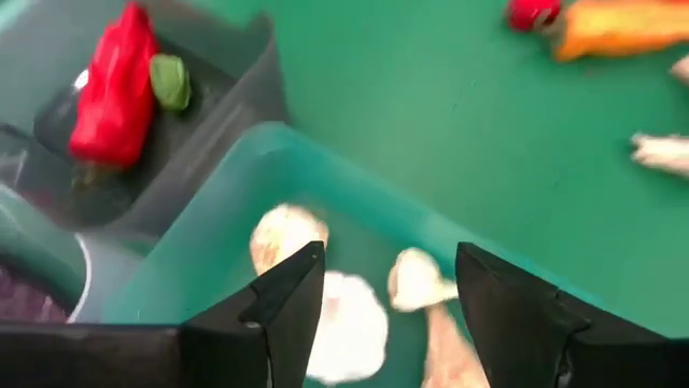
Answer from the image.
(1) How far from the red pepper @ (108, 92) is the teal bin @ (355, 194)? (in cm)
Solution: 17.6
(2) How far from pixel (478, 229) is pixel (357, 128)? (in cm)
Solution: 10.2
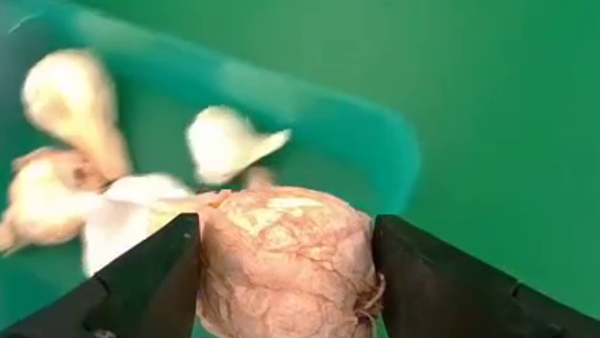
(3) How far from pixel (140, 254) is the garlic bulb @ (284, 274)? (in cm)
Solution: 2.7
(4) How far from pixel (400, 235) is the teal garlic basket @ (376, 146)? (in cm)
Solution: 13.5
